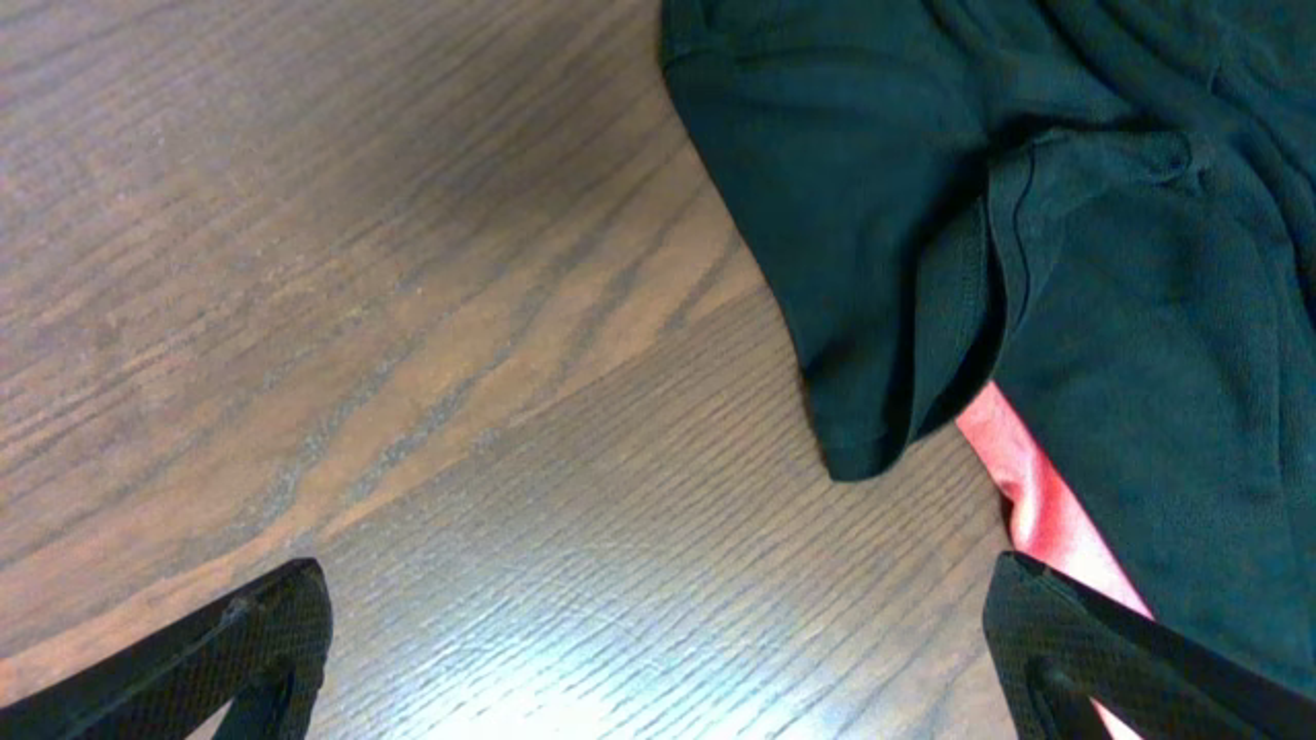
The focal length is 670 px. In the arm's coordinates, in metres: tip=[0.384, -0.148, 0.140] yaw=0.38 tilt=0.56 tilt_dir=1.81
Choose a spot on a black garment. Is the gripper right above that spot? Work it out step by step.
Black garment: pixel (1012, 171)
Where the gripper would land: (617, 513)
Gap right in the picture: about 0.138 m
Gap up in the picture: about 0.122 m
Picture right, in the arm's axes = (cos(yaw), sin(yaw)) = (cos(0.38), sin(0.38)) = (0.929, 0.371)
Picture up, in the arm's axes = (-sin(yaw), cos(yaw)) = (-0.371, 0.929)
Move = gap right * picture right + gap up * picture up = 0.138 * (0.929, 0.371) + 0.122 * (-0.371, 0.929) = (0.083, 0.165) m
New position = tip + move = (0.384, -0.148) + (0.083, 0.165) = (0.467, 0.017) m
Length of the move = sqrt(0.083^2 + 0.165^2) = 0.185 m
Lined up (within 0.02 m)? 0.185 >= 0.02, so no
